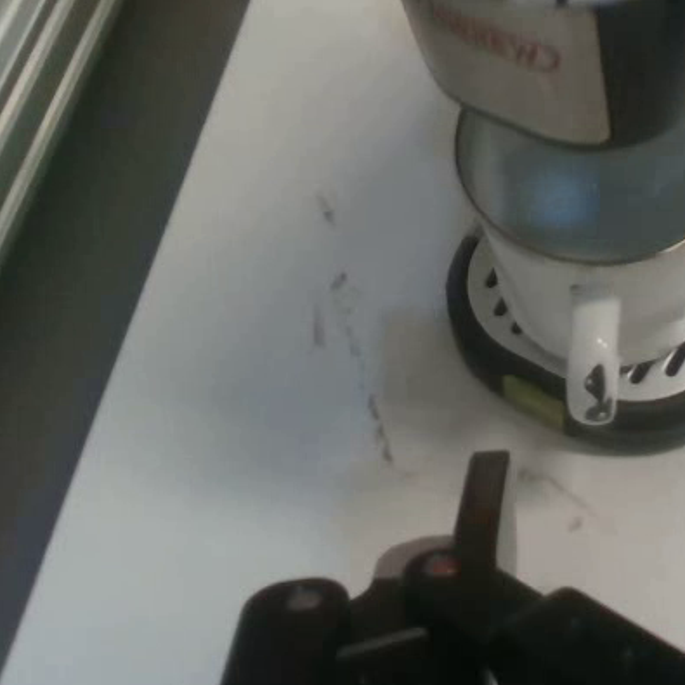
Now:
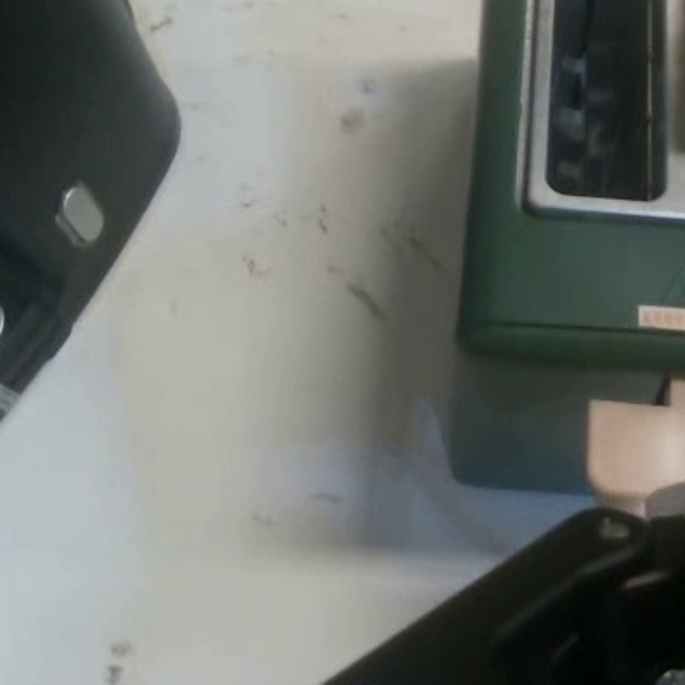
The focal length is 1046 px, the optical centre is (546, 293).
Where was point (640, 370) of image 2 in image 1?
out of view
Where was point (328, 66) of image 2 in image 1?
out of view
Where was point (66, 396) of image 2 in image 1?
out of view
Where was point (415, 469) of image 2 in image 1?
out of view
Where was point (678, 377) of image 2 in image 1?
out of view
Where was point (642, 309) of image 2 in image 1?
out of view
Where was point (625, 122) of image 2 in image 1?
out of view
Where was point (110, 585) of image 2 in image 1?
out of view
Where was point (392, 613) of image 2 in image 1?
out of view
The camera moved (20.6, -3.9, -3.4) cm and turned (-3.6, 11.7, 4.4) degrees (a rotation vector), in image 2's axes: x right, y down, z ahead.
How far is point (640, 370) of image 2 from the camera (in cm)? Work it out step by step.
Match in image 1: out of view, so can't triangulate
Depth by eye ≈ 28.4 cm
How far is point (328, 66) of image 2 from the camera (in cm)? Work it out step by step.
Match in image 1: out of view, so can't triangulate
Depth by eye ≈ 49.7 cm
